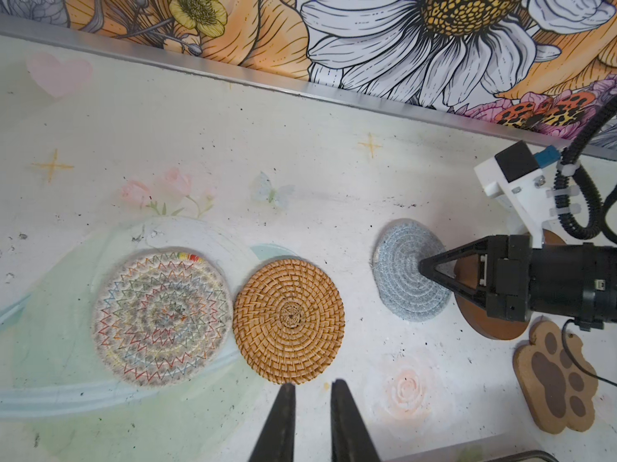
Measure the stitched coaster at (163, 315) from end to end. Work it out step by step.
Actual size ≈ 10.3 cm
Edge pixels: (117, 269), (204, 364)
Apparent size = sqrt((204 - 117)^2 + (364 - 269)^2) = 129 px
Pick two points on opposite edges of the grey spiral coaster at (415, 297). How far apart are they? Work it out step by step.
Actual size ≈ 11.0 cm
Edge pixels: (404, 219), (415, 321)
Apparent size = sqrt((415 - 404)^2 + (321 - 219)^2) = 103 px
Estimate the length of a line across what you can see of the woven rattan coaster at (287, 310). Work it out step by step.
Actual size ≈ 10.5 cm
Edge pixels: (233, 321), (344, 321)
Apparent size = 344 - 233 = 111 px
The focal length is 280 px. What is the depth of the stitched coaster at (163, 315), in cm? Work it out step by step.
Depth = focal length * actual size / apparent size = 280 * 10.3 / 129 = 22.4 cm
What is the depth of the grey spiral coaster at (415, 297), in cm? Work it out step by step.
Depth = focal length * actual size / apparent size = 280 * 11.0 / 103 = 29.9 cm
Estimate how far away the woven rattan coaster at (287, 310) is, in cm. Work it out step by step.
Depth = focal length * actual size / apparent size = 280 * 10.5 / 111 = 26.5 cm
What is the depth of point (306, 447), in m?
0.244
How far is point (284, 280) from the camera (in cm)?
27.5
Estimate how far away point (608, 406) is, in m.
0.357
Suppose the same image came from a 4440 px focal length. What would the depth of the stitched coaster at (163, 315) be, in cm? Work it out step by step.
Depth = focal length * actual size / apparent size = 4440 * 10.3 / 129 = 354.5 cm
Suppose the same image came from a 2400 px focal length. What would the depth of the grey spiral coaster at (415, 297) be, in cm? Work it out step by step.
Depth = focal length * actual size / apparent size = 2400 * 11.0 / 103 = 256.3 cm
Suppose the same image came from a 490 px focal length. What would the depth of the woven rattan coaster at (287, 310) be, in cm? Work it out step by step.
Depth = focal length * actual size / apparent size = 490 * 10.5 / 111 = 46.4 cm
